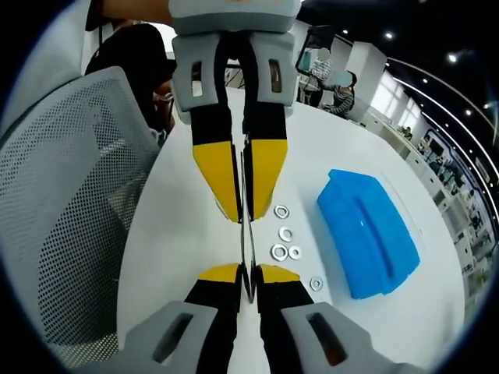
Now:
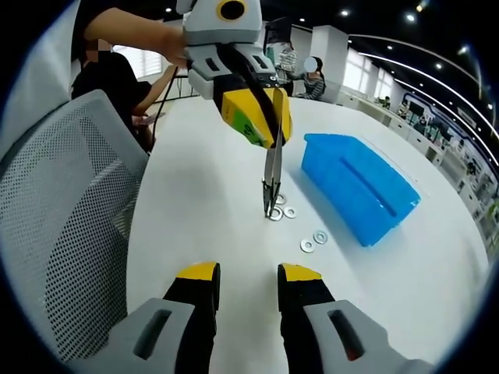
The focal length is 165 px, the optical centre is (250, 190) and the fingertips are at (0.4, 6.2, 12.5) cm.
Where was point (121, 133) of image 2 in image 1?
[134, 118]
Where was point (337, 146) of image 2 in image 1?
[358, 187]
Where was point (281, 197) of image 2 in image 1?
[289, 234]
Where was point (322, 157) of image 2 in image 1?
[340, 197]
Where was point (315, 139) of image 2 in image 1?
[338, 176]
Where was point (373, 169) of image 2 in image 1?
[385, 219]
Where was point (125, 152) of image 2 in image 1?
[136, 137]
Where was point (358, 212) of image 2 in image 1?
[357, 262]
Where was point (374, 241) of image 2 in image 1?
[365, 296]
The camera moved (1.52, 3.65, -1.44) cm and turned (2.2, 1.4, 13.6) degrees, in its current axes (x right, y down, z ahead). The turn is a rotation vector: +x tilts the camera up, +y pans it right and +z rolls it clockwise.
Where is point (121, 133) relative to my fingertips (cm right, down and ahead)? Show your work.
Same point in image 1: (134, 118)
Lens distortion: too large to triangulate
Depth ≈ 18.9 cm
Right of the camera ≈ -20.3 cm
Down from the camera ≈ -9.0 cm
From the fingertips = (right, down, depth) - fingertips = (-20.3, -9.0, 18.9) - (0.4, 6.2, 12.5) = (-20.7, -15.2, 6.4) cm
Between the fingers? no
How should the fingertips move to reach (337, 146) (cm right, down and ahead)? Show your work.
Same point in image 1: (358, 187)
Lens distortion: significant, but it mostly cancels in the depth
With the camera's turn undone = (358, 187) rotated by (-2.2, -1.4, -13.6) degrees = (349, 169)
Shift in y = 169 - 146 = 23 px
Pixels from centre = 169 - 190 = -21 px
Depth = (focal length × move down - pixels from centre × move ahead) / shift = (165 × 3.65 - (-21) × (-1.44)) / 23 = (602.25 - 30.24) / 23 = 572.01 / 23 = 24.9 cm
Right of the camera ≈ 15.1 cm
Down from the camera ≈ -7.5 cm
From the fingertips = (right, down, depth) - fingertips = (15.1, -7.5, 24.9) - (0.4, 6.2, 12.5) = (14.7, -13.7, 12.4) cm
Between the fingers? no
